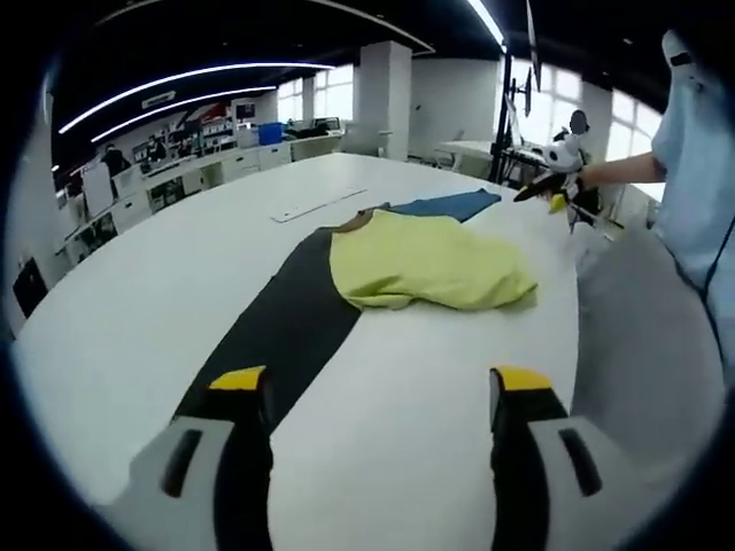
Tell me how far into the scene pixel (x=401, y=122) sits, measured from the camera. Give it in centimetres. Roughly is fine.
402 centimetres
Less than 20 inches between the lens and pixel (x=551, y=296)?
Yes
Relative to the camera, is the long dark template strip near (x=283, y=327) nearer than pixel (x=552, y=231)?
Yes
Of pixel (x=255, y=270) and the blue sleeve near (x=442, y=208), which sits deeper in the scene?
The blue sleeve near (x=442, y=208)
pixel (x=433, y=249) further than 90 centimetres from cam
No
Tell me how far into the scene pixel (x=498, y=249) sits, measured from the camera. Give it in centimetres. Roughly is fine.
35 centimetres
